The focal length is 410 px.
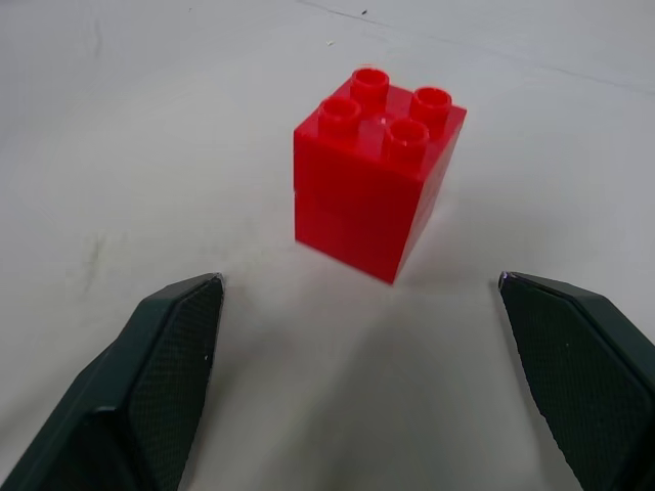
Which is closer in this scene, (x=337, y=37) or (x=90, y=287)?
(x=90, y=287)

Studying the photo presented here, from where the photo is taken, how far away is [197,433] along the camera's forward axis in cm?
8.0

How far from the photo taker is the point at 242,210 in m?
0.119

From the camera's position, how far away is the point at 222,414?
0.083m

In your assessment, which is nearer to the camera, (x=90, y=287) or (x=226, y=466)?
(x=226, y=466)

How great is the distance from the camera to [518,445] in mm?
81

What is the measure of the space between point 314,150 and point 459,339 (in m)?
0.056

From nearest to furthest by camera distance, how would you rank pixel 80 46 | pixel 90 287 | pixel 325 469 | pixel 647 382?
1. pixel 647 382
2. pixel 325 469
3. pixel 90 287
4. pixel 80 46

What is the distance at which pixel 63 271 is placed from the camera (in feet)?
0.341

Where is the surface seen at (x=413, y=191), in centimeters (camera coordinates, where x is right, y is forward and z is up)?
(1.9, 8.3, 1.1)

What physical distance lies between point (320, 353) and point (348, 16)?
7.42 inches

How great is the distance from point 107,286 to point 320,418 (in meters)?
0.062

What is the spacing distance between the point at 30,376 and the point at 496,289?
0.112 meters

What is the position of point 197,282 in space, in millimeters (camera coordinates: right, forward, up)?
(-26, 83, -8)

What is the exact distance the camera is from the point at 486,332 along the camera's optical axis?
0.319ft

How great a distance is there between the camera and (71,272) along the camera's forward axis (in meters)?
0.104

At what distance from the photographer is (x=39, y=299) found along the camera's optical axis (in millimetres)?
99

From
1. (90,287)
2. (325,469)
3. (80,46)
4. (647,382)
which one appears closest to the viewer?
(647,382)

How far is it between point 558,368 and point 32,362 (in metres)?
0.109

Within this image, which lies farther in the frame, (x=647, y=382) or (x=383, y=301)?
(x=383, y=301)

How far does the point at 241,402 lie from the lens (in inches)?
3.34

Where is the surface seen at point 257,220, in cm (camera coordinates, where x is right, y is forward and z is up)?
(-1.9, 11.7, 0.7)

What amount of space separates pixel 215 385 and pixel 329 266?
0.135ft
